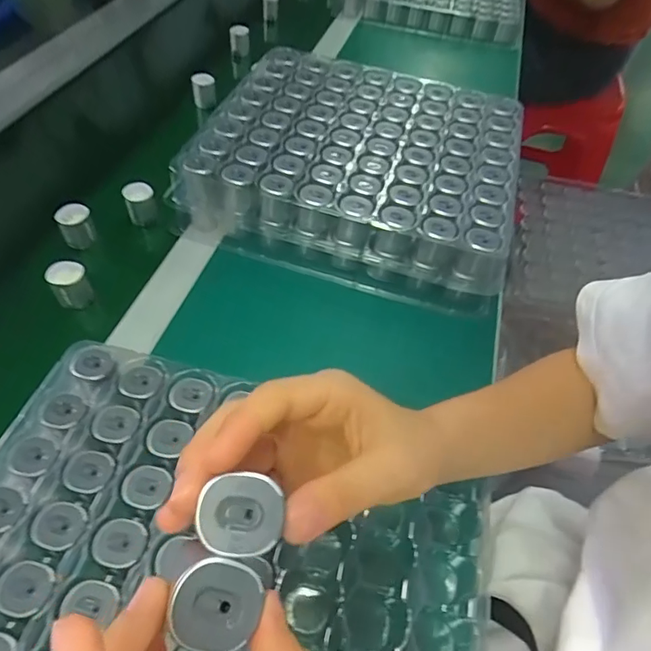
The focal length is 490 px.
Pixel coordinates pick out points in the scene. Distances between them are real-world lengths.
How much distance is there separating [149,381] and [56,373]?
0.07 meters

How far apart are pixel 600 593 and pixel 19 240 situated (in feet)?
4.43

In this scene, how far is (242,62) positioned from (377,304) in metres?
0.59

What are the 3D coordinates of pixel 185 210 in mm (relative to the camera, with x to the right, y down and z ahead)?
(-145, -119, 505)

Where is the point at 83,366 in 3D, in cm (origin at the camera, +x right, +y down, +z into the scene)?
(-18.0, 3.1, 36.4)

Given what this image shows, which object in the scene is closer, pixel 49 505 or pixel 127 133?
pixel 49 505

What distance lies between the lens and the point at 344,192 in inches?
18.31

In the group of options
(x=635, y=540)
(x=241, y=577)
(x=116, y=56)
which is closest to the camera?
(x=241, y=577)

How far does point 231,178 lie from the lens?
46.9 cm

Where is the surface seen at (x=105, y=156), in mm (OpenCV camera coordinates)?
(-757, -581, 1679)

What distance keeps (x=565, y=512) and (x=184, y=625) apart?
43.8 cm

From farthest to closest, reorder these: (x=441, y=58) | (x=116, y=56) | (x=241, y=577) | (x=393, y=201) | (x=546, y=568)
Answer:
(x=116, y=56)
(x=441, y=58)
(x=393, y=201)
(x=546, y=568)
(x=241, y=577)

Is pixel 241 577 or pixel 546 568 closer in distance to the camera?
pixel 241 577

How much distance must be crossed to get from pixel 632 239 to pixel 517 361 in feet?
0.97

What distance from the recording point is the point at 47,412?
34.3 cm

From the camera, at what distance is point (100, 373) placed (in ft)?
1.20

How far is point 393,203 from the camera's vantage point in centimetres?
46.6

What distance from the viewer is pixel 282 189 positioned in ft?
1.53

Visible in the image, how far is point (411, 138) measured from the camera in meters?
0.55

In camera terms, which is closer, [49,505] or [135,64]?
[49,505]

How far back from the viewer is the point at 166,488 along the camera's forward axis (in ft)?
1.06

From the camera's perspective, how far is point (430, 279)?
464 mm

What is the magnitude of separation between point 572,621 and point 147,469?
0.943 feet
